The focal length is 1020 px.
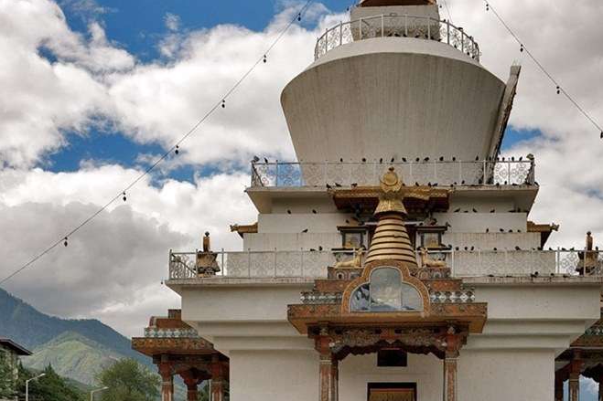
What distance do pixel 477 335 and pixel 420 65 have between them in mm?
8820

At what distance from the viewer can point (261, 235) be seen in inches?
1195

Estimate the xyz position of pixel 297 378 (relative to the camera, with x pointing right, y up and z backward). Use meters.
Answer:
(-0.08, -4.85, -27.96)

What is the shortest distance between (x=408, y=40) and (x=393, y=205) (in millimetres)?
7008

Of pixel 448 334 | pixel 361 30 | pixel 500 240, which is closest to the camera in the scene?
pixel 448 334

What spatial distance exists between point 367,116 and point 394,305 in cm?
855

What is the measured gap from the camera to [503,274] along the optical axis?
89.4 ft

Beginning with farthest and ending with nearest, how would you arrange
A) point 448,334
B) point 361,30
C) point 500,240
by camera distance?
point 361,30 > point 500,240 > point 448,334

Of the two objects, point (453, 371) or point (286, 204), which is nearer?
point (453, 371)

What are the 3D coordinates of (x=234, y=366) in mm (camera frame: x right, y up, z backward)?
(-1811, -4560, -28333)

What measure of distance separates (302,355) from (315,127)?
26.4ft

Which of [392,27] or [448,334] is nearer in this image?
[448,334]

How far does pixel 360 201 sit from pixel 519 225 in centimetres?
482

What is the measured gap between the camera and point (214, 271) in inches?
1108

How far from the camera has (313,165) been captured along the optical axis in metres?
31.8

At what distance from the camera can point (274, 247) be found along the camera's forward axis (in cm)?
3014

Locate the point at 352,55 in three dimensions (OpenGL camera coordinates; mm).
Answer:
(1602, 4557, -31664)

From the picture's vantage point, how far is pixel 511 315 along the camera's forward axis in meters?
26.7

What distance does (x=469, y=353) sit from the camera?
27620mm

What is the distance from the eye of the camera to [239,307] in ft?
90.7

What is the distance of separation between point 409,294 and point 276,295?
14.4 ft

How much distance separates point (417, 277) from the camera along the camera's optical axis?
24928mm

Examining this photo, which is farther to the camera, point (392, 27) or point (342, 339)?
point (392, 27)
